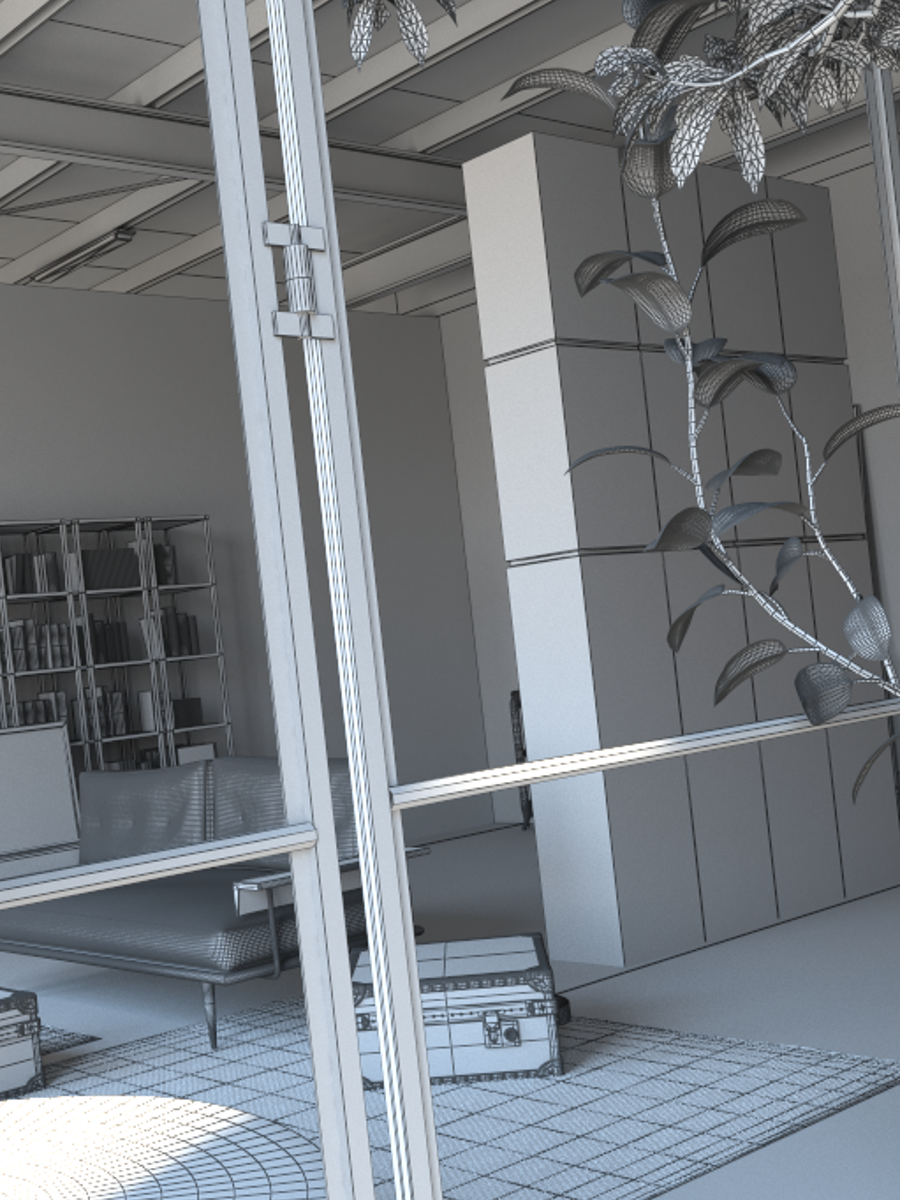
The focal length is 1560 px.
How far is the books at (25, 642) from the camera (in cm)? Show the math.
Edges: (21, 620), (27, 670)
Actual size ~ 28.9 cm
Size in pixels = sqrt((27 - 21)**2 + (670 - 620)**2) = 50 px
Distance = focal length * actual size / size in pixels = 1560 * 28.9 / 50 = 901.7 cm
